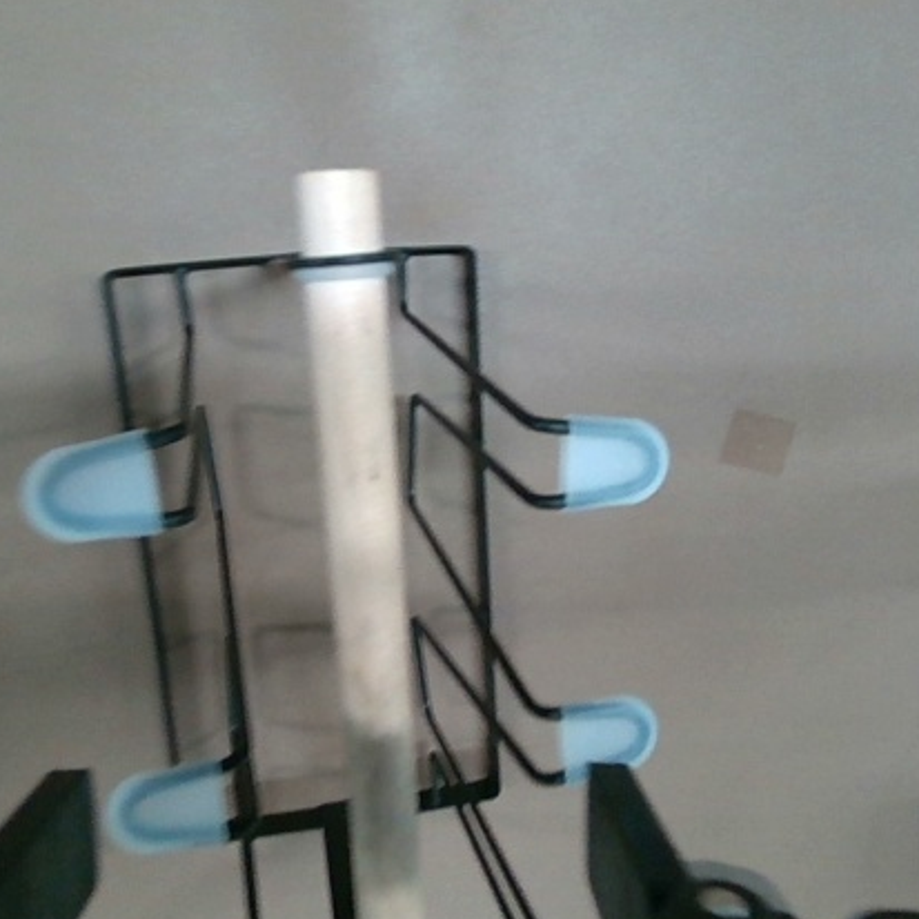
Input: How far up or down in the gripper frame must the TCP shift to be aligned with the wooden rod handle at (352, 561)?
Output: up by 3.7 cm
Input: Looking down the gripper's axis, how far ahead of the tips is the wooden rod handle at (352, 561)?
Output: 3.2 cm
